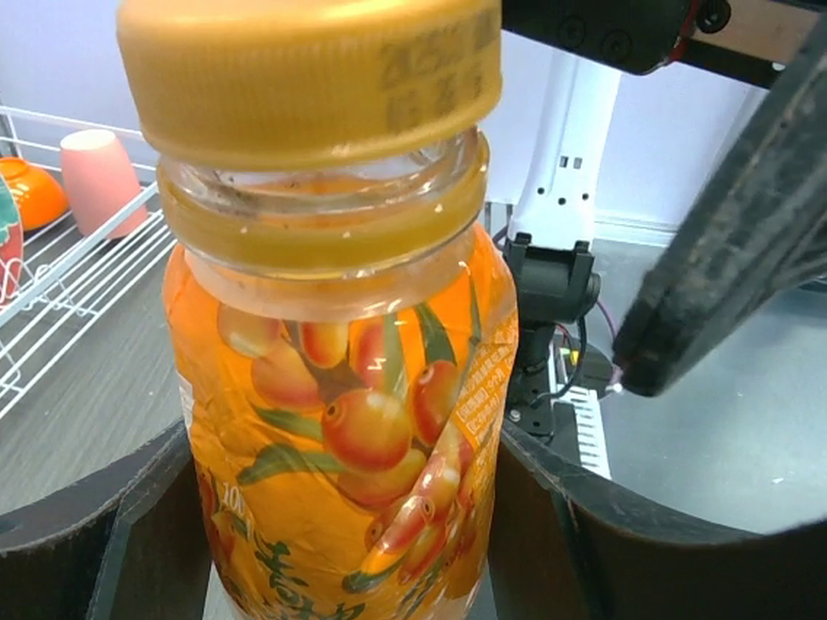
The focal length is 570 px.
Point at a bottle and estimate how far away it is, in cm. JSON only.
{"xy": [339, 297], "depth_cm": 7.4}
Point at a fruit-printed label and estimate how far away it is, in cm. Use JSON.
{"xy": [342, 437], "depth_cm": 8.1}
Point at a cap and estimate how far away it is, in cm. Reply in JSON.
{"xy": [259, 86], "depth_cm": 5.6}
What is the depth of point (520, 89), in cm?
67.9
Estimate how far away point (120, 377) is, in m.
0.545
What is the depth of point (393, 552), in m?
0.092
